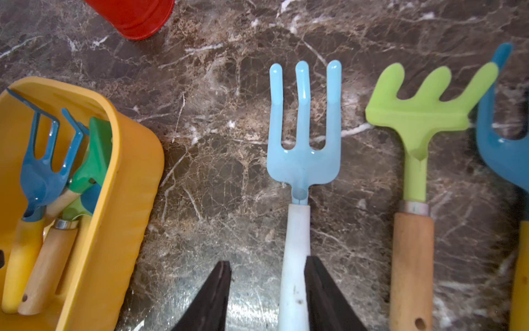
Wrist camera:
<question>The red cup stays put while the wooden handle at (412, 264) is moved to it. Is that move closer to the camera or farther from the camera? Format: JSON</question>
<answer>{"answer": "farther"}</answer>
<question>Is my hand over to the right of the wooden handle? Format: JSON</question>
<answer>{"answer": false}</answer>
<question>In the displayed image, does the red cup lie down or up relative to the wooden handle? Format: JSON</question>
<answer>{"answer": "up"}</answer>
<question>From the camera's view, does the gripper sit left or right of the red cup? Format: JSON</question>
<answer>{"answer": "right"}</answer>
